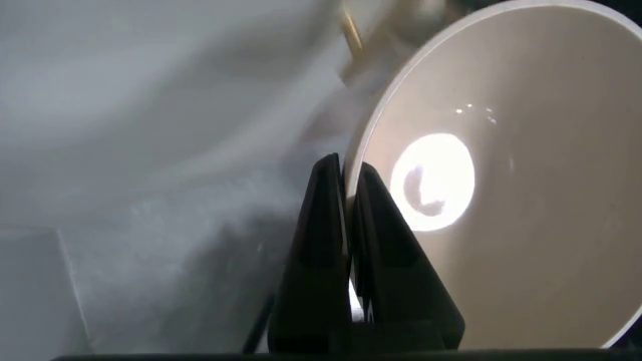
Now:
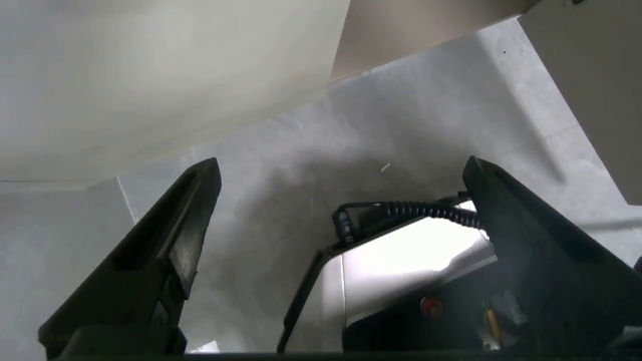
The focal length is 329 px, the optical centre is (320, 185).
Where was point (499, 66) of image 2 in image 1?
hidden
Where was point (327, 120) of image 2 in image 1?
[275, 183]
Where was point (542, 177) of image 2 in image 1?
hidden
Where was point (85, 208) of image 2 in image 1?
[27, 255]
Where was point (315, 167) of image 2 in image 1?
[262, 224]
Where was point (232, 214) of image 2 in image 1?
[179, 265]
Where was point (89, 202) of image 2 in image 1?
[31, 249]
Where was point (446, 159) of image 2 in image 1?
hidden
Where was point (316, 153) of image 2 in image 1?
[264, 211]
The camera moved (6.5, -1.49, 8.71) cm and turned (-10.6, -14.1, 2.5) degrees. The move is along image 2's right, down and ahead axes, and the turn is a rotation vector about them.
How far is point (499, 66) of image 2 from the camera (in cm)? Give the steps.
Match in image 1: hidden, so can't triangulate
Depth ~ 68.1 cm
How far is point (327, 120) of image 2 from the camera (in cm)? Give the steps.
Match in image 1: (275, 183)
Lens distortion: small
Corrected for the turn = (275, 183) rotated by (10.6, 14.1, -2.5) degrees = (355, 121)
Shift in x = 355 - 327 = 28 px
Pixels from centre = 355 - 320 = 35 px
Depth = (focal length * move right - pixels from centre * move ahead) / shift = (329 * 6.5 - 35 * 8.71) / 28 = (2138.5 - 304.85) / 28 = 1833.65 / 28 = 65.5 cm
